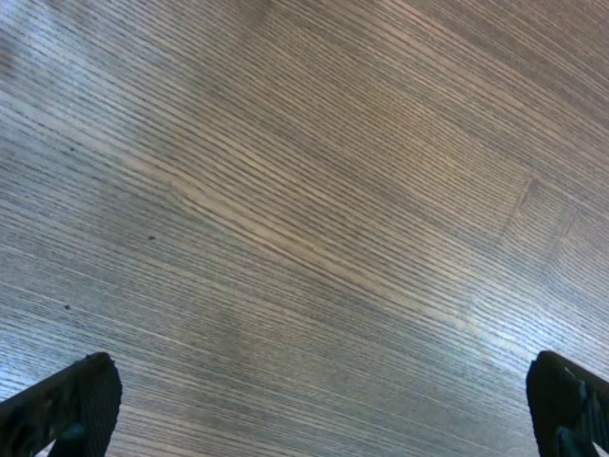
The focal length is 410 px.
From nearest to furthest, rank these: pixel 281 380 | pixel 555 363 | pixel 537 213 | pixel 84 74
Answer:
pixel 555 363, pixel 84 74, pixel 281 380, pixel 537 213

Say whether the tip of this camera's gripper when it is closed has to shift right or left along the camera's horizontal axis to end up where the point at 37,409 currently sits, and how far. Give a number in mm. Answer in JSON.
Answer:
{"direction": "left", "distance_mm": 50}

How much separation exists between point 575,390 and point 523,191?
6.70 inches

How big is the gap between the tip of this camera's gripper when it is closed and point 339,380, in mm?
124

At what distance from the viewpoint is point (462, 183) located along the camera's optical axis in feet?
0.703

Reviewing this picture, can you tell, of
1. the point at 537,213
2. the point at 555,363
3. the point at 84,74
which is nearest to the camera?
the point at 555,363

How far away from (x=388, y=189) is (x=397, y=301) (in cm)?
5.8

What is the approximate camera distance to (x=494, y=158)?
21.7 cm

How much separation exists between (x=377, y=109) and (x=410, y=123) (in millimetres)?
19

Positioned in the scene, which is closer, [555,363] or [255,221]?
[555,363]

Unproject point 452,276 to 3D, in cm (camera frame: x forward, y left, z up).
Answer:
(21.7, -8.0, -2.6)

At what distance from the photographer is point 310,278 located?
203 mm

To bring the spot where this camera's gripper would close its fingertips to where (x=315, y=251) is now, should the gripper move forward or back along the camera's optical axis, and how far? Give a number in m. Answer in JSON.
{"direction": "forward", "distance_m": 0.107}

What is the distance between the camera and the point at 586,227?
0.760 feet

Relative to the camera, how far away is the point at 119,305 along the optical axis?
18.7 cm

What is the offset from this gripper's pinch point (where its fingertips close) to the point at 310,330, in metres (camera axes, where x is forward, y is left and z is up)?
(0.110, 0.001, -0.017)

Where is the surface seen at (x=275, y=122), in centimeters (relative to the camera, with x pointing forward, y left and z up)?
(19.4, 1.3, 5.0)

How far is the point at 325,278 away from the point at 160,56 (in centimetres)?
12.6

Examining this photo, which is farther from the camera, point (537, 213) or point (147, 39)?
point (537, 213)

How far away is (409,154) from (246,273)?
0.100 metres

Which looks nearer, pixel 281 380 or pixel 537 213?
pixel 281 380

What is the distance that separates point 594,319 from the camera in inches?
9.36

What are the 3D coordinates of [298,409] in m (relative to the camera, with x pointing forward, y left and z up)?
(0.207, 0.003, -0.091)

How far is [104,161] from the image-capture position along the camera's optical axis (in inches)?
7.16

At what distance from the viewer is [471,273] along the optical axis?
8.64 inches

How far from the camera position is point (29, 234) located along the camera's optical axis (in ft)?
0.586

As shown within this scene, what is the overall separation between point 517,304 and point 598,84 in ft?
0.442
